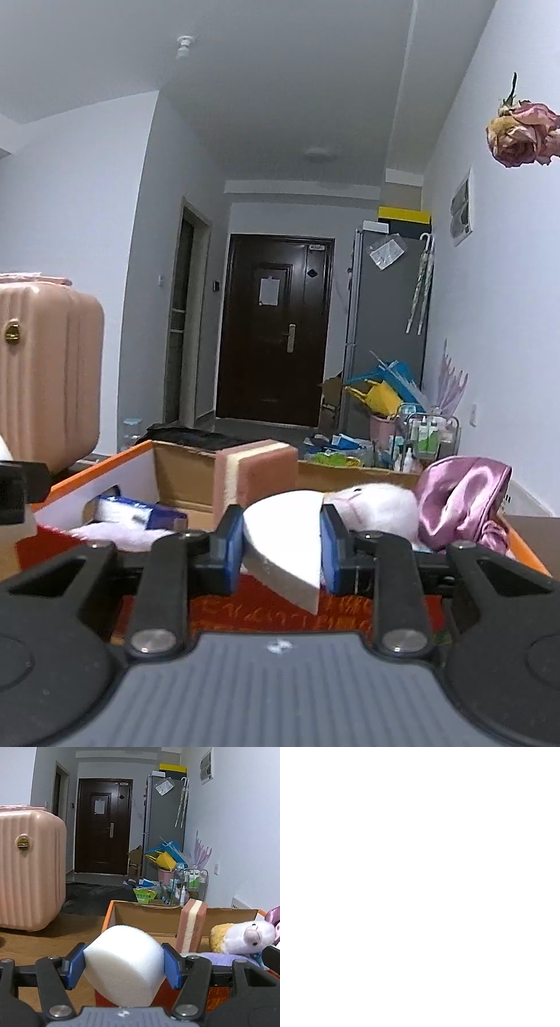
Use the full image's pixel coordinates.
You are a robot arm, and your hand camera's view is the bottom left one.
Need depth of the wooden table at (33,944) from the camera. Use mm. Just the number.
373
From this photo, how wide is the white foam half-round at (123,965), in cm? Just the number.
5.2
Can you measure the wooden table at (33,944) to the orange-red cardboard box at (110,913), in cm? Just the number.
16.0
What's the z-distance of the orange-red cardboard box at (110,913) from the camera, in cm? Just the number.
36.0
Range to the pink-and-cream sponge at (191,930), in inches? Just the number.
12.0
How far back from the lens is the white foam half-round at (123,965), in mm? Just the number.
122
